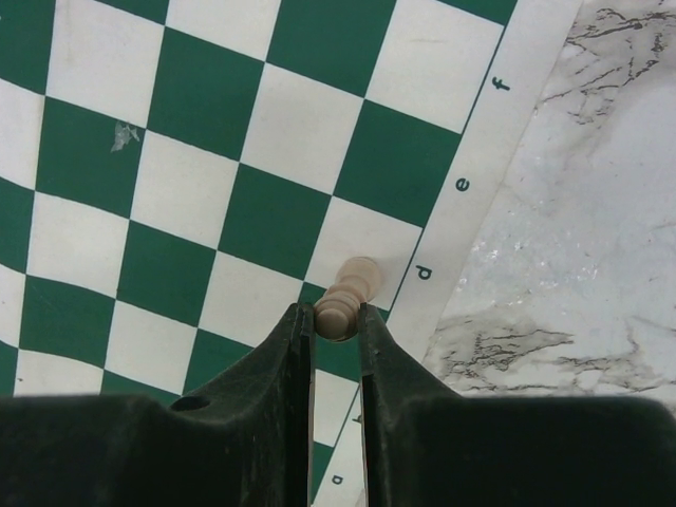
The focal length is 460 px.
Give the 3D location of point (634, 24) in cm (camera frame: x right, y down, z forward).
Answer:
(9.8, -7.5, 14.7)

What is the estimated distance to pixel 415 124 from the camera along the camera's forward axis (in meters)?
0.163

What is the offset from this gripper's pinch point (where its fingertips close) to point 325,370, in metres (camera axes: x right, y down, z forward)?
(-0.005, 0.031, 0.049)

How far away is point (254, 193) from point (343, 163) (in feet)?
0.120

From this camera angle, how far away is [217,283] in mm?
190

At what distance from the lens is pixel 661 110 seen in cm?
15.4

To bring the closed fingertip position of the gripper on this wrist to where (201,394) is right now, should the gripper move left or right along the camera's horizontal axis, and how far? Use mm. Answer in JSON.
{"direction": "left", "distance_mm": 23}

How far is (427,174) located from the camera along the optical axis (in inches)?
6.62

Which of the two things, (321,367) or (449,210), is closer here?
(449,210)

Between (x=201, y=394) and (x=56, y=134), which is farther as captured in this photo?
(x=56, y=134)

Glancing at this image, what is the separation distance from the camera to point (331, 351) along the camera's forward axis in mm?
195

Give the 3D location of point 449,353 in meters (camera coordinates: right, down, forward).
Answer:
(0.047, 0.042, 0.191)

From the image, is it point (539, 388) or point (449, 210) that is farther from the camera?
point (539, 388)

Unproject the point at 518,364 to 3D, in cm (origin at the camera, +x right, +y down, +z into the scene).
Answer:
(7.6, 4.7, 19.0)

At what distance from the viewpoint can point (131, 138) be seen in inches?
6.89

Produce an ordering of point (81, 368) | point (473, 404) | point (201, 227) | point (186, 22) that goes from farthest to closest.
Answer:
point (81, 368), point (201, 227), point (186, 22), point (473, 404)

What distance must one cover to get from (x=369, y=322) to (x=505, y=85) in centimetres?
9.7

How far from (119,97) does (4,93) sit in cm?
4.5

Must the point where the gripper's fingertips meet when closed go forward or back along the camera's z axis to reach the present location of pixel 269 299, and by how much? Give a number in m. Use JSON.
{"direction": "forward", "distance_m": 0.041}

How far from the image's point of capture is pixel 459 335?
0.617ft

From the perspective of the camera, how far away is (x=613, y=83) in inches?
6.01

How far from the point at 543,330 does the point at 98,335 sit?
0.624 feet

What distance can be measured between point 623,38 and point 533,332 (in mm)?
111

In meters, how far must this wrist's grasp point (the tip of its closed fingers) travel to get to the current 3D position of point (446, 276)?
0.054

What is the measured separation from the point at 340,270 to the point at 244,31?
0.304ft

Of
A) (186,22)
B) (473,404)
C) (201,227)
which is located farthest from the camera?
(201,227)

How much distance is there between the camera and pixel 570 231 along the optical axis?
170mm
